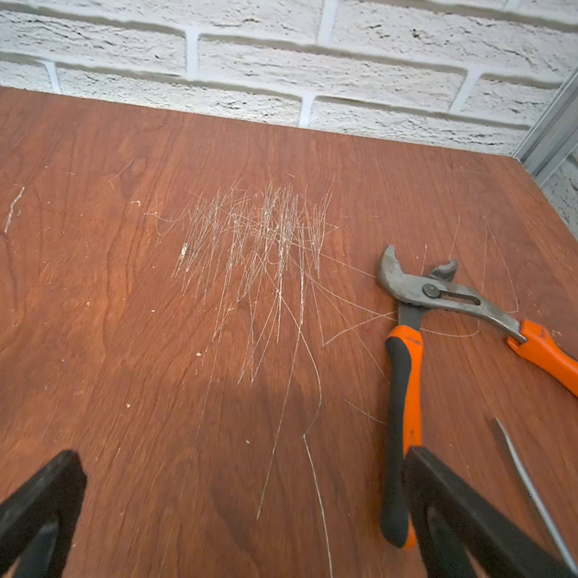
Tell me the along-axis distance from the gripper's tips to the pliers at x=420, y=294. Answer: Roughly 130 mm ahead of the tips.
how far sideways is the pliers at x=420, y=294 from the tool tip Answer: Something like 114 mm right.
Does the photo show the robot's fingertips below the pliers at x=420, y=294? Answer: Yes.
